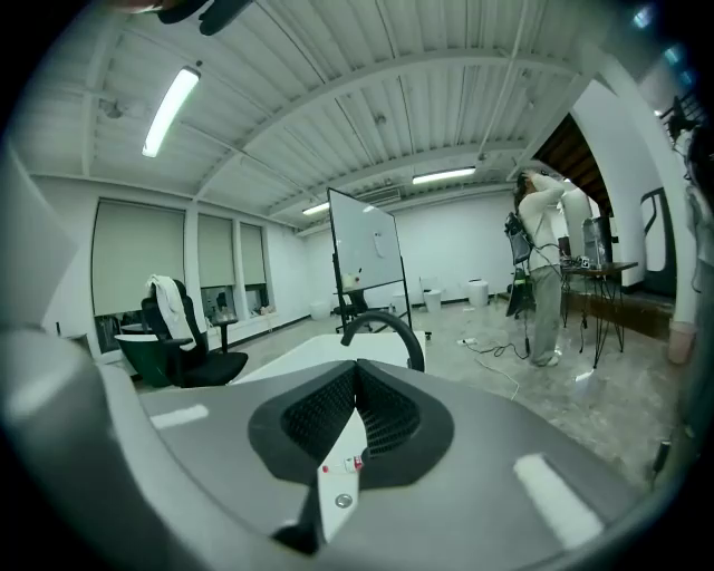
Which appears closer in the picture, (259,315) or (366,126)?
(366,126)

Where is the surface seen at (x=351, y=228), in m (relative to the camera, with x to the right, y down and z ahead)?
(-0.049, -0.466, 1.486)

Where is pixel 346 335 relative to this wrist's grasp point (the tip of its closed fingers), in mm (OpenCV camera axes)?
(-19, 77, 278)

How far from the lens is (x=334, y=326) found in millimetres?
3644

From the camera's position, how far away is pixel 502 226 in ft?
10.53

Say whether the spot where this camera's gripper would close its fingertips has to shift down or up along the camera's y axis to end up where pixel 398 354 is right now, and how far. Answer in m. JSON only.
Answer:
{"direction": "down", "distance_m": 0.313}

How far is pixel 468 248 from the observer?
11.720 feet

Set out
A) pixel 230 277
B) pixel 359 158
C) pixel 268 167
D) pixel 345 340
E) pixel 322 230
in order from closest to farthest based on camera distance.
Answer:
1. pixel 345 340
2. pixel 268 167
3. pixel 359 158
4. pixel 230 277
5. pixel 322 230

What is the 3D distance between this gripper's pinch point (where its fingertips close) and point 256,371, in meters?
0.84

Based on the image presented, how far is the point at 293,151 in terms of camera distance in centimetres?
206.3

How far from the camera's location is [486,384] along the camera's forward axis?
3.252ft

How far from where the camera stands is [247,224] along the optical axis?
349.2 cm

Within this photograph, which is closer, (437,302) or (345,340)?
(345,340)

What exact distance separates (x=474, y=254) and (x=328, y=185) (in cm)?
361.2

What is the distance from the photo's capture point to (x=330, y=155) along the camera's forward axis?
2.32 metres

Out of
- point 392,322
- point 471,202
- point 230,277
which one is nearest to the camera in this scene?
point 392,322

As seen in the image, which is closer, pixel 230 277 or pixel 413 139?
pixel 413 139

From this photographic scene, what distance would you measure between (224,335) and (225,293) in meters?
2.42

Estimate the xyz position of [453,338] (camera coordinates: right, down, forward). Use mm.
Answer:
(1248, 766, 1960)

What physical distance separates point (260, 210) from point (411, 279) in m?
3.97

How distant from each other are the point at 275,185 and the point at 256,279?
213.1 cm

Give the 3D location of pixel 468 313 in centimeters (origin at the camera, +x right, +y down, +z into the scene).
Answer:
(205.6, 63.9, 278.6)

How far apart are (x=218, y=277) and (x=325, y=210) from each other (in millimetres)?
2949

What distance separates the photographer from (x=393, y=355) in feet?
2.57

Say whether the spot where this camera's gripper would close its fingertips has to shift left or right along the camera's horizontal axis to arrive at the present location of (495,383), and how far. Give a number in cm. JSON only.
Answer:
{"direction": "right", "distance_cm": 107.4}

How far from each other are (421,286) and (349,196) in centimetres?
301.2

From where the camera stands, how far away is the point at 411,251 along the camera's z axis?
13.312 ft
